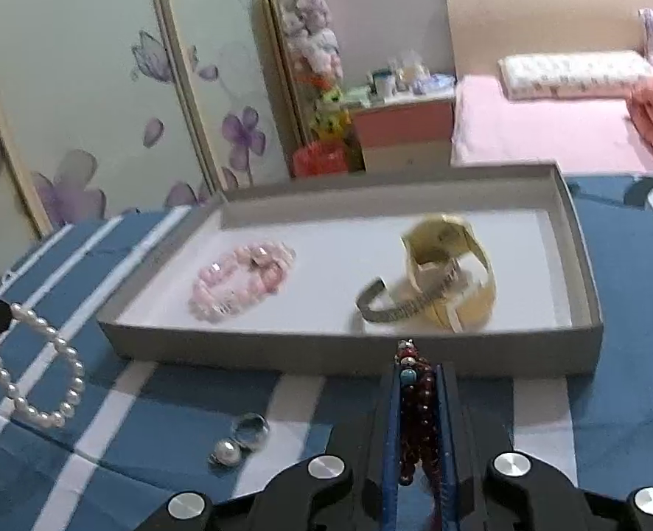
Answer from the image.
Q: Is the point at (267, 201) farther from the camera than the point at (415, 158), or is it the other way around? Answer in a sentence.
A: The point at (415, 158) is the farther one.
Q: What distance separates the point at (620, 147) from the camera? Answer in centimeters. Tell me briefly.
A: 107.6 centimeters.
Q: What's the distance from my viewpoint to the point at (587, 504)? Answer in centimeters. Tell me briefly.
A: 6.2 centimeters, roughly.
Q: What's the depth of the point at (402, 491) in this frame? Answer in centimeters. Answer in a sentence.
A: The point at (402, 491) sits about 18.1 centimeters away.
